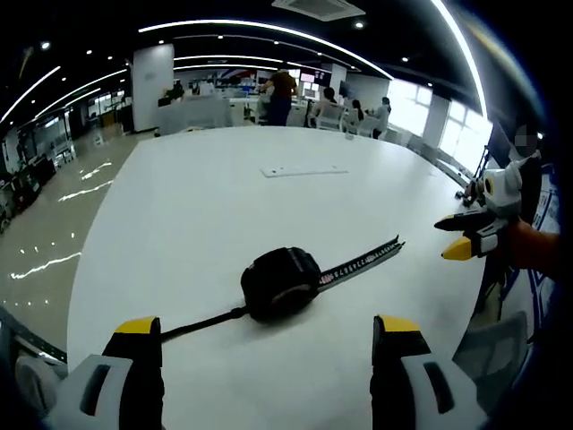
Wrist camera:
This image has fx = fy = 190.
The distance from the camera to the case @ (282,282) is 0.171 m.
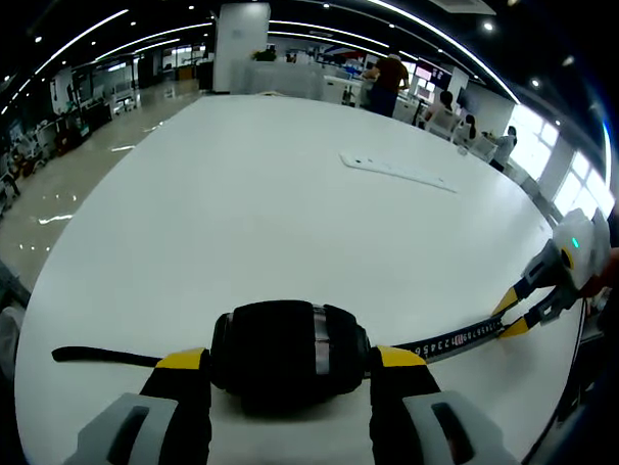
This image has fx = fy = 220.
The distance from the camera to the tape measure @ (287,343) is 0.074 m.
